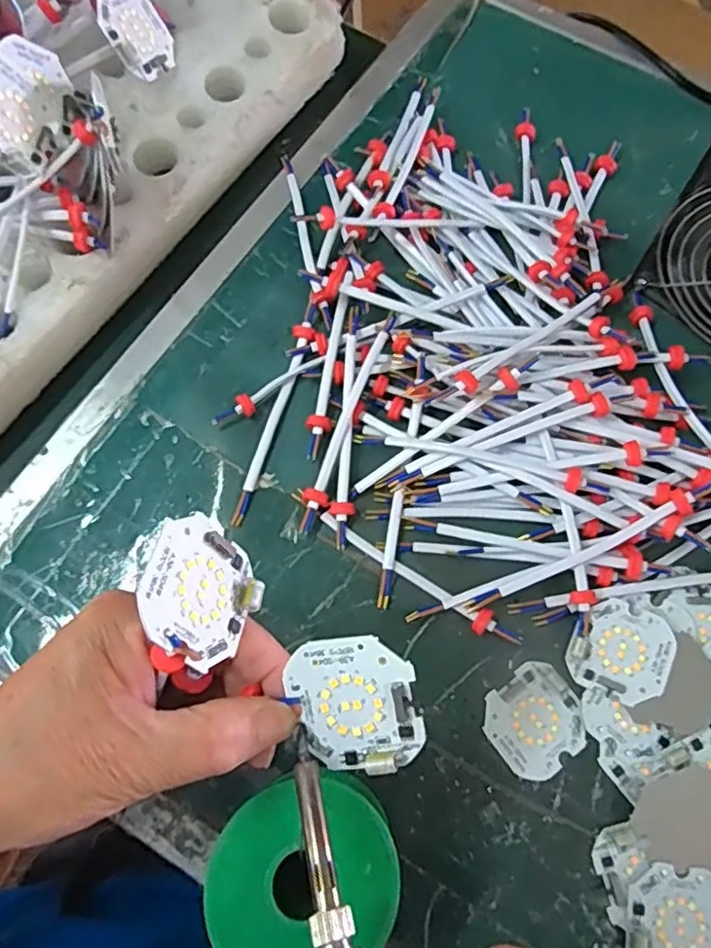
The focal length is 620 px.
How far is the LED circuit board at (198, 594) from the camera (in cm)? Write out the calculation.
Opposite edges: (140, 557), (242, 636)
True span: about 4.3 cm
Span in pixels = sqrt((242 - 140)^2 + (636 - 557)^2) = 129 px
Distance from the camera = focal length * true span / span in pixels = 620 * 4.3 / 129 = 20.7 cm
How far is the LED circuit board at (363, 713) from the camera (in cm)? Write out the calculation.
Opposite edges: (284, 701), (414, 701)
True span: about 4.5 cm
Span in pixels = 414 - 284 = 130 px
Distance from the camera = focal length * true span / span in pixels = 620 * 4.5 / 130 = 21.5 cm
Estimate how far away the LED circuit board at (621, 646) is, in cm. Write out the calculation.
Opposite edges: (571, 640), (666, 684)
True span: about 5.2 cm
Span in pixels = sqrt((666 - 571)^2 + (684 - 640)^2) = 105 px
Distance from the camera = focal length * true span / span in pixels = 620 * 5.2 / 105 = 30.7 cm
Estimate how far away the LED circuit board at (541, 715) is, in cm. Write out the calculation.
Opposite edges: (489, 692), (558, 773)
True span: about 5.3 cm
Span in pixels = sqrt((558 - 489)^2 + (773 - 692)^2) = 106 px
Distance from the camera = focal length * true span / span in pixels = 620 * 5.3 / 106 = 31.0 cm
